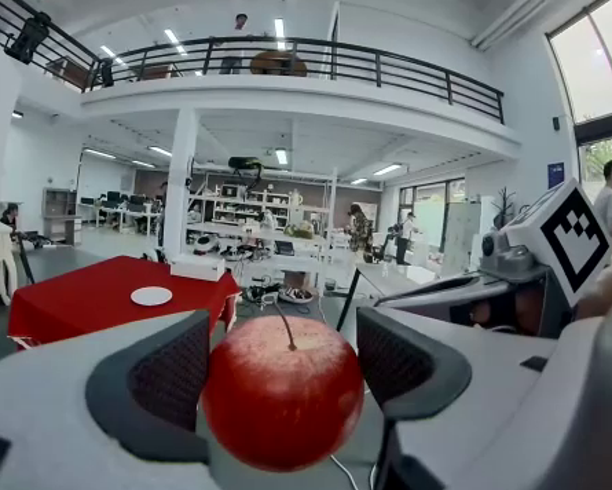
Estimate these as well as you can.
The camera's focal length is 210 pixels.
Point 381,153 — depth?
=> In camera coordinates, point 381,153 has a depth of 422.0 centimeters.
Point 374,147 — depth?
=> In camera coordinates, point 374,147 has a depth of 410.7 centimeters.
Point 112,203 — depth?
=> In camera coordinates, point 112,203 has a depth of 481.6 centimeters.
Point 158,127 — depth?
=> In camera coordinates, point 158,127 has a depth of 330.8 centimeters.
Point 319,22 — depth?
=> In camera coordinates, point 319,22 has a depth of 321.0 centimeters.
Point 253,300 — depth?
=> In camera coordinates, point 253,300 has a depth of 235.9 centimeters.
